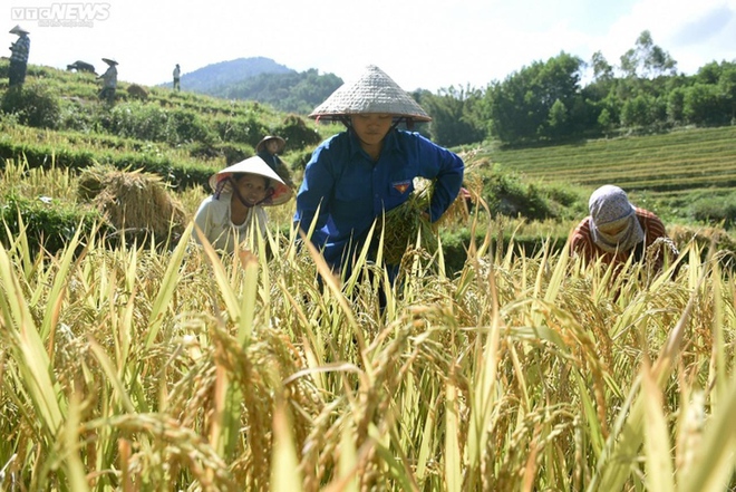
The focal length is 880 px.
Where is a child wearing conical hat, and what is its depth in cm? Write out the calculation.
Pixel: (239, 203)
Endpoints: (200, 243), (271, 170)
Size in pixels = √((271 − 200)² + (243 − 170)²) = 102 px
Physical size ≈ 47.9 cm
Distance from the camera = focal length × physical size / size in pixels = 880 × 47.9 / 102 = 413.3 cm
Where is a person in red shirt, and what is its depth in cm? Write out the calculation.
Pixel: (617, 230)
Endpoints: (578, 225), (667, 235)
Size in pixels = √((667 − 578)² + (235 − 225)²) = 90 px
Physical size ≈ 37.7 cm
Distance from the camera = focal length × physical size / size in pixels = 880 × 37.7 / 90 = 368.6 cm
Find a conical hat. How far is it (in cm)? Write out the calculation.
Pixel: (370, 98)
Endpoints: (317, 106), (420, 106)
Size in pixels = 420 − 317 = 103 px
Physical size ≈ 38.8 cm
Distance from the camera = focal length × physical size / size in pixels = 880 × 38.8 / 103 = 331.5 cm
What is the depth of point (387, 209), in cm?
326.8
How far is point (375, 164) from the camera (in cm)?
329.5
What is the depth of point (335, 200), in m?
3.303
